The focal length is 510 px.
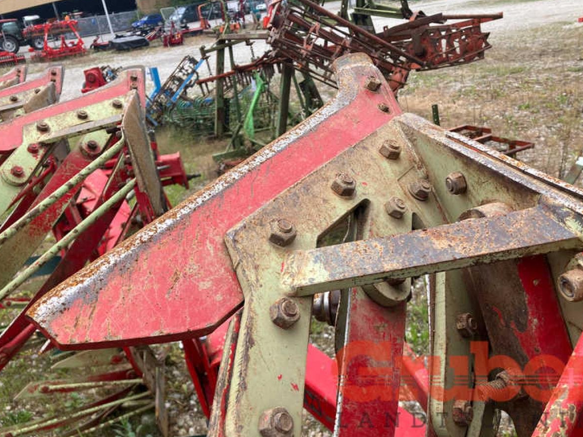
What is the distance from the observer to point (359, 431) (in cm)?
107

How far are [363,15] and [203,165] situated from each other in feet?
11.1

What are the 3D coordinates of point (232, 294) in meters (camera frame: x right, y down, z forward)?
(-0.12, 0.15, 1.00)

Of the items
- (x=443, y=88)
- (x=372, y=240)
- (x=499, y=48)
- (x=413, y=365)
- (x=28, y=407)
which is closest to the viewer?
(x=372, y=240)

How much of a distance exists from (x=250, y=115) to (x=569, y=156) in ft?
12.9

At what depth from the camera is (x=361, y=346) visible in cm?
113

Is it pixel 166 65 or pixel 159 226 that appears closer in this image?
pixel 159 226

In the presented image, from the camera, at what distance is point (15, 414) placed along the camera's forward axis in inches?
135

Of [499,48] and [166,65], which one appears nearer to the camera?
[499,48]

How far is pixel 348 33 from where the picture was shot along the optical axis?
576 centimetres

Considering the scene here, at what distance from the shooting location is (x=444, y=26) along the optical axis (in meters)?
6.13

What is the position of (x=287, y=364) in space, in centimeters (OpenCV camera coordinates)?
(-1, 27, 93)

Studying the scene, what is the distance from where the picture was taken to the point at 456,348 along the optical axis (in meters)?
1.22

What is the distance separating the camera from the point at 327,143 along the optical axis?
1.34 metres

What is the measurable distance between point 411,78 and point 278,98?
3864mm

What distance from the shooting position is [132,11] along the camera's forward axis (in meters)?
31.0

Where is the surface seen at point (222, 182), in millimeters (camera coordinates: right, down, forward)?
(-163, -83, 1183)

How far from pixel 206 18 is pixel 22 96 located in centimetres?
2335

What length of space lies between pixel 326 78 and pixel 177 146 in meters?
3.70

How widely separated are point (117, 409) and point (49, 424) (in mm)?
406

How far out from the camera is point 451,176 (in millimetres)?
1201

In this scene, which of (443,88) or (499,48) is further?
(499,48)

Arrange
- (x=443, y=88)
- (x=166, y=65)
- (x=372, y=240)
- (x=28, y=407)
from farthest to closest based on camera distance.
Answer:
(x=166, y=65) > (x=443, y=88) > (x=28, y=407) > (x=372, y=240)
